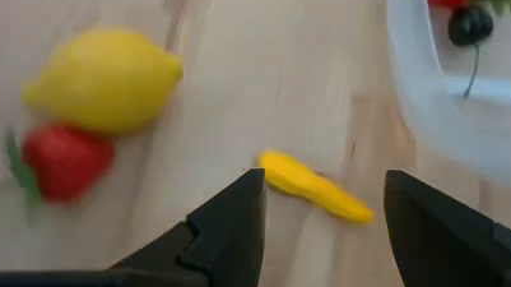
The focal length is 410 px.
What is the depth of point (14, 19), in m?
0.189
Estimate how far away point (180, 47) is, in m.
0.211
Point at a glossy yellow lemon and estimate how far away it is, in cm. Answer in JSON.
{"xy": [107, 79], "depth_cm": 17.5}
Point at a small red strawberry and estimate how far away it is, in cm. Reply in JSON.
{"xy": [64, 161], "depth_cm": 17.6}
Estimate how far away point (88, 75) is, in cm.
17.3
